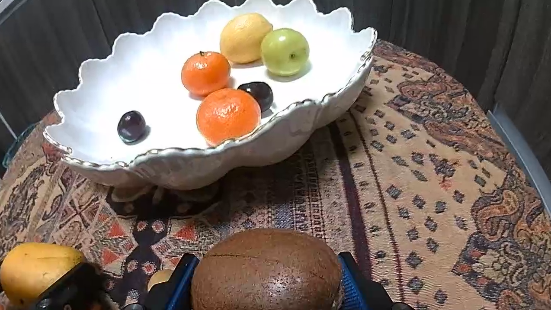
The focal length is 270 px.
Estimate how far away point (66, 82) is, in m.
0.699
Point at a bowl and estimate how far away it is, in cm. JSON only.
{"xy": [138, 77], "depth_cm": 26.0}
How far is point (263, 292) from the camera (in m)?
0.081
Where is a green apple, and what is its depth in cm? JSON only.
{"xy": [284, 47], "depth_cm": 21.6}
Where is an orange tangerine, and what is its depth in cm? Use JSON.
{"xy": [227, 114], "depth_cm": 16.9}
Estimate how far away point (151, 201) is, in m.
0.180
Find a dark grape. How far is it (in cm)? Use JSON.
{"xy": [261, 91], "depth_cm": 20.0}
